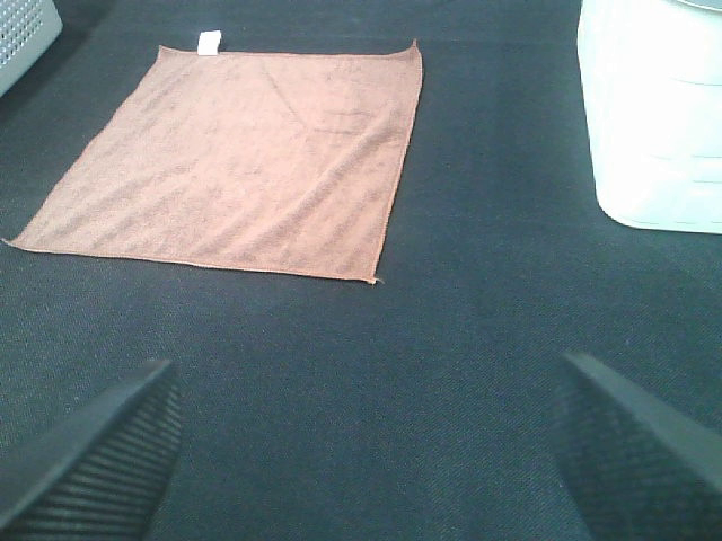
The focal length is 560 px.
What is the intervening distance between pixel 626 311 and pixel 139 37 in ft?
2.119

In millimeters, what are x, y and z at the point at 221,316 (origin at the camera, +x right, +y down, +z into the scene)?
(-107, 50, 435)

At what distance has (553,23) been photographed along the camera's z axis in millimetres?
674

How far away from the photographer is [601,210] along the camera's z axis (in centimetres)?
47.7

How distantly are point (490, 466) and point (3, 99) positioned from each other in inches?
25.56

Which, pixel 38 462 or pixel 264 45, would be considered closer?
pixel 38 462

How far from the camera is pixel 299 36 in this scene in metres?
0.697

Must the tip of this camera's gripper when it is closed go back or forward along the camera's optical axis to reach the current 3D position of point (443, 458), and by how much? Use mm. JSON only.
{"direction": "forward", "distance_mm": 233}

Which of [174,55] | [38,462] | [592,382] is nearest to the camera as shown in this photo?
[38,462]

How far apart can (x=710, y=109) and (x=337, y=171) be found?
11.69 inches

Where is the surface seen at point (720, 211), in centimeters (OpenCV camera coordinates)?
(26.9, -3.0, 42.8)

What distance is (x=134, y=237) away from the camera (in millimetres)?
495

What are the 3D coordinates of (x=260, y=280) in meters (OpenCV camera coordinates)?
(-0.082, 0.024, 0.455)

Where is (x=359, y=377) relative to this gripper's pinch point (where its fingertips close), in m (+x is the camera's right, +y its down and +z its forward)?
(-0.002, 0.057, 0.273)

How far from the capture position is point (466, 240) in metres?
0.467

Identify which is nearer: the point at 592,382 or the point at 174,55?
the point at 592,382

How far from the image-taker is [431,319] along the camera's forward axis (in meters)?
0.420

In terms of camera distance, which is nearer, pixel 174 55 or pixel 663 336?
pixel 663 336

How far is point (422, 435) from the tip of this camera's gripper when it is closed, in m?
0.262

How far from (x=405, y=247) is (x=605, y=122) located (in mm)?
195

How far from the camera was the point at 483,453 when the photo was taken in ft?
1.160

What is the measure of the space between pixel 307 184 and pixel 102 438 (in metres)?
0.448

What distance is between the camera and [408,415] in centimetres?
37.3

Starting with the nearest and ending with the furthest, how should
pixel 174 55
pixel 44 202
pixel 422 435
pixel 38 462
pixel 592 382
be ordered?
pixel 38 462
pixel 592 382
pixel 422 435
pixel 44 202
pixel 174 55

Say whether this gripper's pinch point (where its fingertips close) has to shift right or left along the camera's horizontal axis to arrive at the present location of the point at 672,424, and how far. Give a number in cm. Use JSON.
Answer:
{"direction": "right", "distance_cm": 4.8}

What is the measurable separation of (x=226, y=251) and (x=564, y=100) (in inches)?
14.54

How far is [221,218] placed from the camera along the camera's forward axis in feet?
1.649
